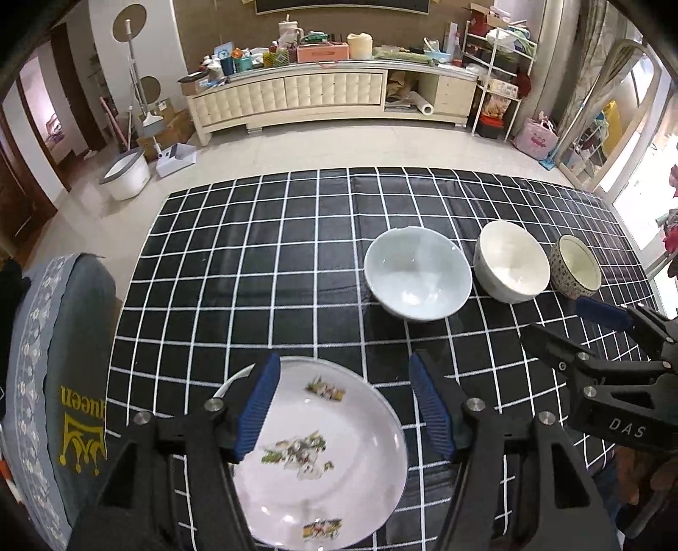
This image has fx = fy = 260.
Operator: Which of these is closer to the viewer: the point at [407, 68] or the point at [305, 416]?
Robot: The point at [305, 416]
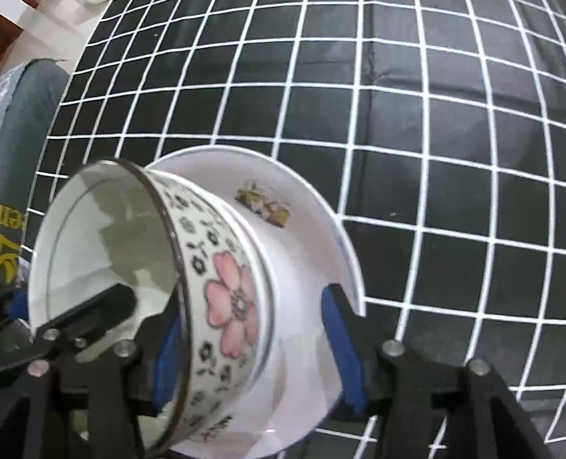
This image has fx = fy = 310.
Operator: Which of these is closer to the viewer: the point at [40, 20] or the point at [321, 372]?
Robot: The point at [321, 372]
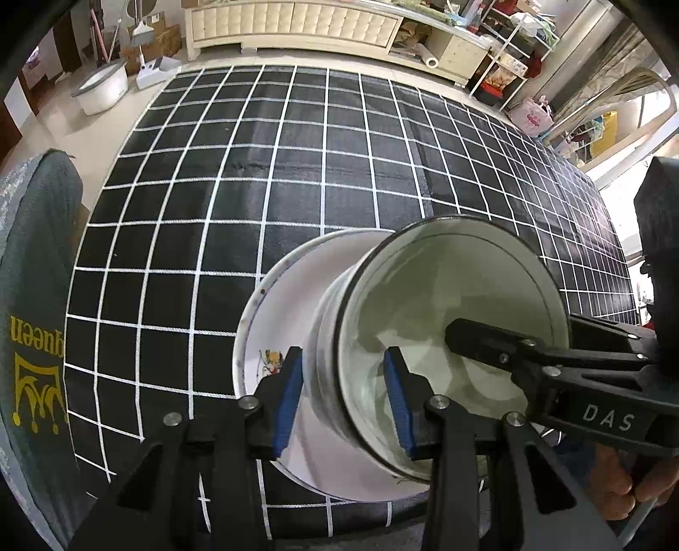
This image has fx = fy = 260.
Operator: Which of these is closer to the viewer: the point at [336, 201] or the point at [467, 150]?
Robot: The point at [336, 201]
